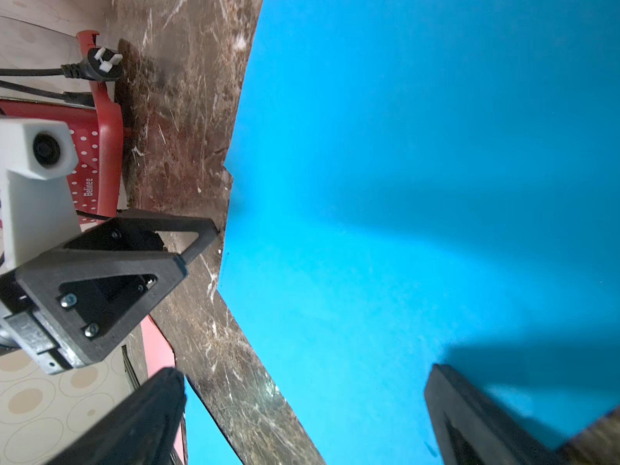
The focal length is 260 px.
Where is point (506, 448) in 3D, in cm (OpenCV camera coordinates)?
(4.7, 4.8, 6.3)

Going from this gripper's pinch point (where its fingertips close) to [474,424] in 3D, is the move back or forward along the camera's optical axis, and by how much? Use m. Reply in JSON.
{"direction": "back", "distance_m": 0.022}

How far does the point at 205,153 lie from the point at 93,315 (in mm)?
131

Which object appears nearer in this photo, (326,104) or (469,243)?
(469,243)

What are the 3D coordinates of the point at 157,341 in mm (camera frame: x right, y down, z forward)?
(-246, 164, 414)

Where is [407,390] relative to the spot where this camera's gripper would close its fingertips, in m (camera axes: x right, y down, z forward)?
(0.041, 0.010, 0.013)

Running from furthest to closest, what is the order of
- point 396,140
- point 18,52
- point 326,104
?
1. point 18,52
2. point 326,104
3. point 396,140

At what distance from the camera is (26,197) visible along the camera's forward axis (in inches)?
5.20

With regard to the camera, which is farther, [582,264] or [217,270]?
[217,270]

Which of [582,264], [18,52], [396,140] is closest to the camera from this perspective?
[582,264]

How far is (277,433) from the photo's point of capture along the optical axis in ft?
0.612

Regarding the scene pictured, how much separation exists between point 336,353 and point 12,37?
1.640 ft

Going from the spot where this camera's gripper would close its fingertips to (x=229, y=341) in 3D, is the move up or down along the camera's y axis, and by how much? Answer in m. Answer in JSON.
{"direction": "down", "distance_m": 0.038}

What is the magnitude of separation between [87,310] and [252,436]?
0.162 m

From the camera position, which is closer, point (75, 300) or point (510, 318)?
point (510, 318)

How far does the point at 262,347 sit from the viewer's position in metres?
0.187

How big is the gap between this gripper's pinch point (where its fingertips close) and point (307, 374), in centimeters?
6.5

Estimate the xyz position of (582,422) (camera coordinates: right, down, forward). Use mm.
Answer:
(74, 48, 72)

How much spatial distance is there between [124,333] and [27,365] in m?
0.798

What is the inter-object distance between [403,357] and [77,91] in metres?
0.468

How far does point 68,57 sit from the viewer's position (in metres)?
0.346

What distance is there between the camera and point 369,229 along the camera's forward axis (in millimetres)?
112

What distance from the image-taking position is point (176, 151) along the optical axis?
25.5cm

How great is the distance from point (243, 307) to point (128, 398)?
12.5cm

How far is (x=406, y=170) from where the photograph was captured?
0.098 m

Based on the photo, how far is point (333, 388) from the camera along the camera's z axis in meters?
0.140

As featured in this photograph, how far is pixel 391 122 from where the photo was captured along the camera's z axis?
10.0 centimetres
